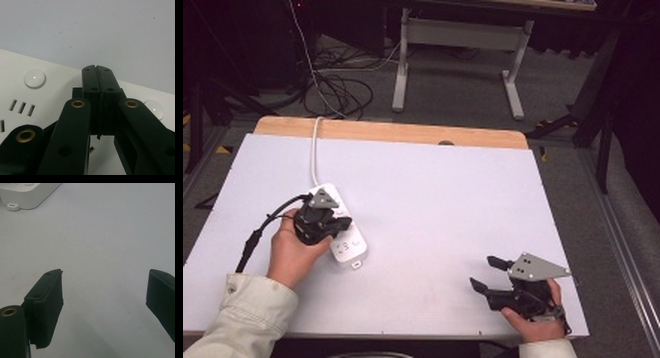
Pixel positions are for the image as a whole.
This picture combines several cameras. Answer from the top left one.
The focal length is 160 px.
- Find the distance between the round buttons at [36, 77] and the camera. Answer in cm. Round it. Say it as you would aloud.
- Eleven centimetres.
